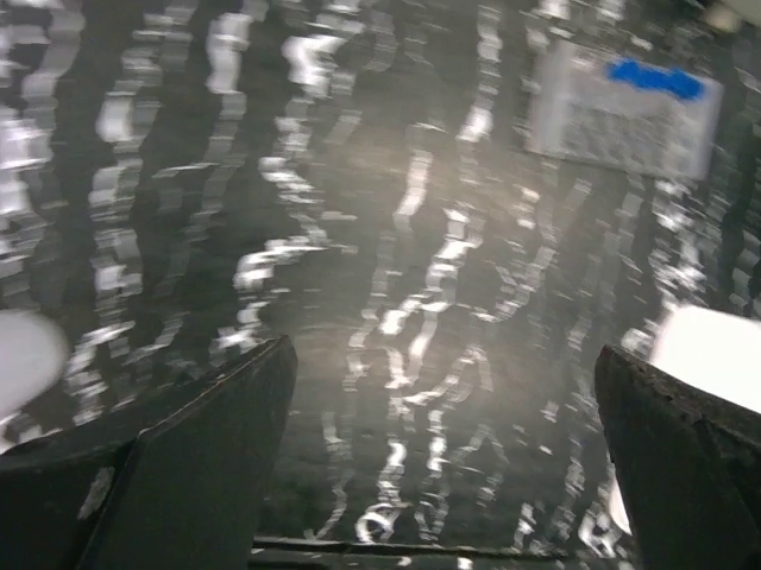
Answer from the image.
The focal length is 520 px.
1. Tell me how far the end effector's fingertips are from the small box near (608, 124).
Around 0.322 m
